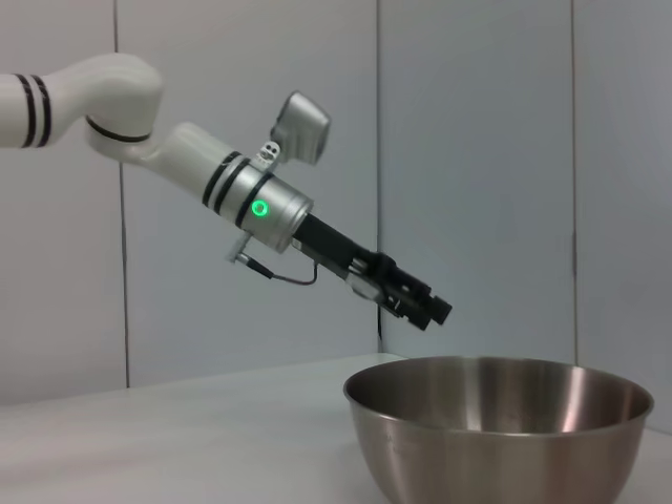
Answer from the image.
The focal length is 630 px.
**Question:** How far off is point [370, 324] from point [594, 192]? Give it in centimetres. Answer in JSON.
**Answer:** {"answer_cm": 45.4}

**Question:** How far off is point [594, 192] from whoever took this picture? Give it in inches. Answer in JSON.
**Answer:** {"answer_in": 27.1}

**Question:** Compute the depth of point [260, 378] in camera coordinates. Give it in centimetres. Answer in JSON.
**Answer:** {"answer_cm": 88.8}

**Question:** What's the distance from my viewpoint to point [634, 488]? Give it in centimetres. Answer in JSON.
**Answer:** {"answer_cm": 52.5}

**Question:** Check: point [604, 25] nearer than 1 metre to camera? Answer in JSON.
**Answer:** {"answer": true}

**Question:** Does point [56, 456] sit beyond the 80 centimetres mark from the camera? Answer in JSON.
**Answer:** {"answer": false}

